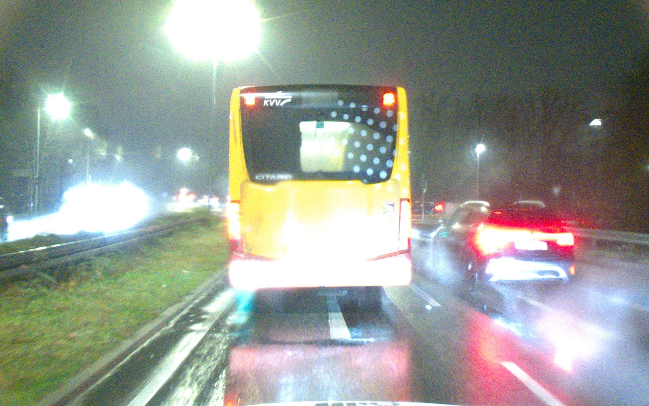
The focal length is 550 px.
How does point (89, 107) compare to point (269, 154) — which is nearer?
point (269, 154)

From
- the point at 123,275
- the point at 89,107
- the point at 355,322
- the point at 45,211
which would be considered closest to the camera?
the point at 355,322

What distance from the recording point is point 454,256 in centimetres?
1046

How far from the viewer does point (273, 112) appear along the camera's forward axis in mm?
7093

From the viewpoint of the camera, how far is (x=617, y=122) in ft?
101

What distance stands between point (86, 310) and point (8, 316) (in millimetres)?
916

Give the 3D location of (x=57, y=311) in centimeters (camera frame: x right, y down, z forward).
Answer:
(-333, 130, 666)

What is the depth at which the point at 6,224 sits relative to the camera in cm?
862

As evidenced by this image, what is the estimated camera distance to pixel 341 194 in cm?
712

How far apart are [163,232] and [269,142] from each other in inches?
359

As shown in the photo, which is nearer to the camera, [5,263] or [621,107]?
[5,263]

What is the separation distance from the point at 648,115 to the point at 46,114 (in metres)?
46.9

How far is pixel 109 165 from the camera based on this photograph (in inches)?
2446

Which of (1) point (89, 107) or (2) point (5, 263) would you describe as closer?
(2) point (5, 263)

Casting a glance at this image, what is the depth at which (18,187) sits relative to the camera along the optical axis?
43.1 metres

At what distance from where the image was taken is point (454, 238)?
10.0m

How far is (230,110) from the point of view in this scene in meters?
7.14

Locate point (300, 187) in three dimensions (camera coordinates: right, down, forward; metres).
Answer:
(-0.38, -0.15, 7.11)

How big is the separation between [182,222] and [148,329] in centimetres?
1160

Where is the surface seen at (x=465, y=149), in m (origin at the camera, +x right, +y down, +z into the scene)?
(2.75, -0.96, 11.05)

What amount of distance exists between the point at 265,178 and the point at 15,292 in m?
3.36

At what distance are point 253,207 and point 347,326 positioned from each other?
191 centimetres

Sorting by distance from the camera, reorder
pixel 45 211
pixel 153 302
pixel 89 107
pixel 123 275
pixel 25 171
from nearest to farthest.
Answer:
1. pixel 153 302
2. pixel 123 275
3. pixel 25 171
4. pixel 45 211
5. pixel 89 107
